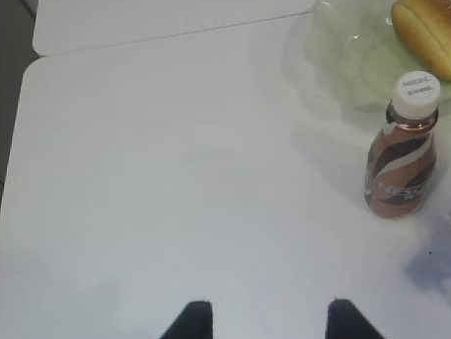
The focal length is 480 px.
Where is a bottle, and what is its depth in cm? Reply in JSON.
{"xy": [402, 154], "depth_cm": 38.0}
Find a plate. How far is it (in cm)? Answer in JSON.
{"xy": [353, 47], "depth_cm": 56.3}
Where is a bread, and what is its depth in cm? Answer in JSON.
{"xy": [434, 23], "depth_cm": 50.0}
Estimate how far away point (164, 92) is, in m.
0.583
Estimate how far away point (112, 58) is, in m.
0.621
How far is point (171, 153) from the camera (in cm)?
54.3
